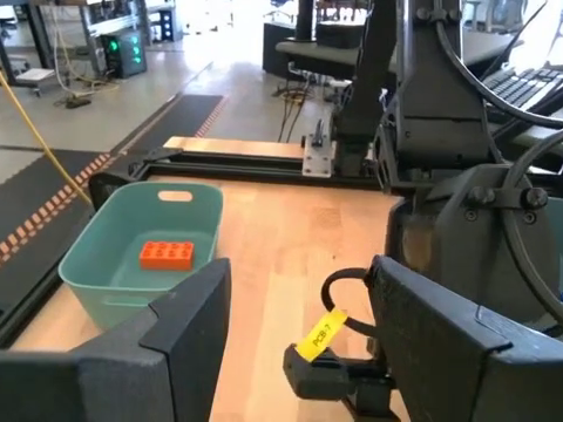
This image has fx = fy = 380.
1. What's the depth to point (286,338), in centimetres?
Point (286,338) sits about 40.3 centimetres away.
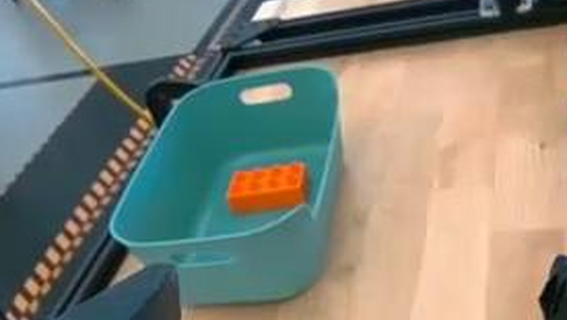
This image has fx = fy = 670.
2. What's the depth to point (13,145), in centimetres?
Point (13,145) sits about 291.3 centimetres away.
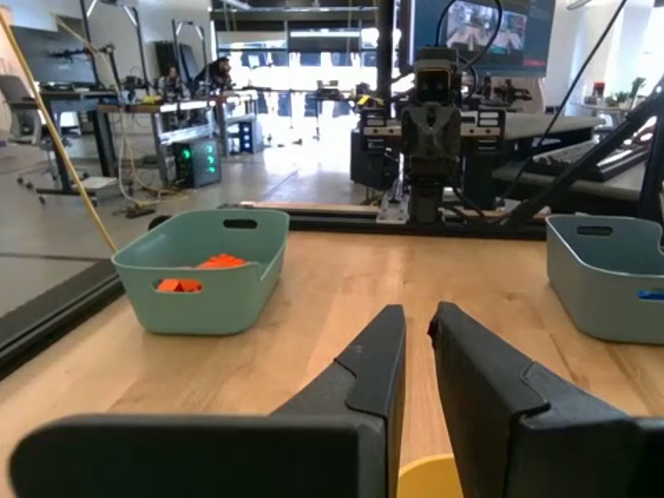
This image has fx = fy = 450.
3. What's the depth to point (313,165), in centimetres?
Point (313,165) sits about 543.7 centimetres away.
